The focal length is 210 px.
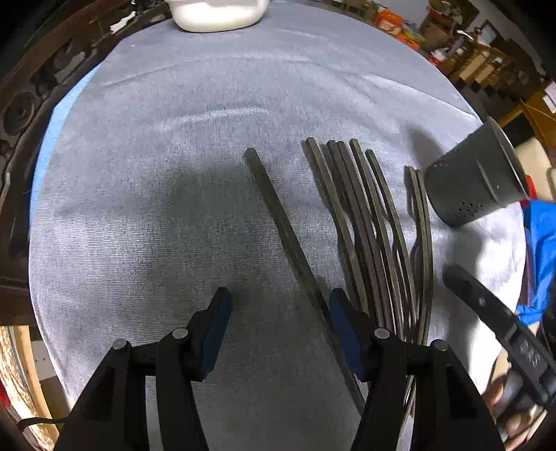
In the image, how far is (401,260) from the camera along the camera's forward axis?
12.5cm

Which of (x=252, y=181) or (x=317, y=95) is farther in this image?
(x=317, y=95)

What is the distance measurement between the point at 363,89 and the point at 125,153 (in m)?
0.225

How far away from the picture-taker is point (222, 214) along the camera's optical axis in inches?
4.52

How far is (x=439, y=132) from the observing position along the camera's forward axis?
180 millimetres

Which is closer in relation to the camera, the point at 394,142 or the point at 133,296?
the point at 133,296

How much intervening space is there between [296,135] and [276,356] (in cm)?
14.0

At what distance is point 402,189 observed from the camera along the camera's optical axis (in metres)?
0.142

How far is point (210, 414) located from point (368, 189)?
170mm

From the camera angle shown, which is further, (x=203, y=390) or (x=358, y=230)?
(x=358, y=230)

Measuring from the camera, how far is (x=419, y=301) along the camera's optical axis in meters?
0.122

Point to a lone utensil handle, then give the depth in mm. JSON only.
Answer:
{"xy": [278, 215], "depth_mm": 119}

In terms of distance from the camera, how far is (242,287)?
0.108 m

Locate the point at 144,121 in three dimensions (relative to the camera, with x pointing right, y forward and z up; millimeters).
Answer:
(-101, 121, 90)

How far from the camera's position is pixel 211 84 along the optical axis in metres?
0.138

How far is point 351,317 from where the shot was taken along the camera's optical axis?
3.37 inches

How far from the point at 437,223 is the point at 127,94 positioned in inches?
11.67

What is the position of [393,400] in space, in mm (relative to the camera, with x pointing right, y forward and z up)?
(34, 42, -47)
